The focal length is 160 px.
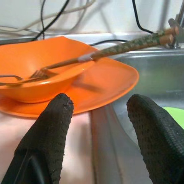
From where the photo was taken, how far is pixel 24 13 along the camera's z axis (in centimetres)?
43.8

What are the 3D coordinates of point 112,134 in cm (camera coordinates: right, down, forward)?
(2.3, 4.8, 17.8)

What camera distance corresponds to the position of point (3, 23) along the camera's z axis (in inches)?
17.67

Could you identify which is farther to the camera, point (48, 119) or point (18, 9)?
point (18, 9)

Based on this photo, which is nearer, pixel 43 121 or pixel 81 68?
pixel 43 121

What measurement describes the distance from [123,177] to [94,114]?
8.7cm

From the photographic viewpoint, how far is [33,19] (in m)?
0.444

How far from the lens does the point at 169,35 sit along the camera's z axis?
125 millimetres

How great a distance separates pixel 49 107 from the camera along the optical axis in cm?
8.5

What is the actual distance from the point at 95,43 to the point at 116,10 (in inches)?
4.46

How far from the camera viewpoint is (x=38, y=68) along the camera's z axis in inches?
11.19

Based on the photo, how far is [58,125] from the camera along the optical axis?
0.076 metres

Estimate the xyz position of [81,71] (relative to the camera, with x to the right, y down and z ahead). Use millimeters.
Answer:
(-13, -24, 182)

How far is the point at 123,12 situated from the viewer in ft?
1.525

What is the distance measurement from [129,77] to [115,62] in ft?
0.238

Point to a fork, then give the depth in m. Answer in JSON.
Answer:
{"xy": [36, 72], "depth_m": 0.277}

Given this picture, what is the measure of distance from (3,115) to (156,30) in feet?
1.614

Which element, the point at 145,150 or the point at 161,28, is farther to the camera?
the point at 161,28
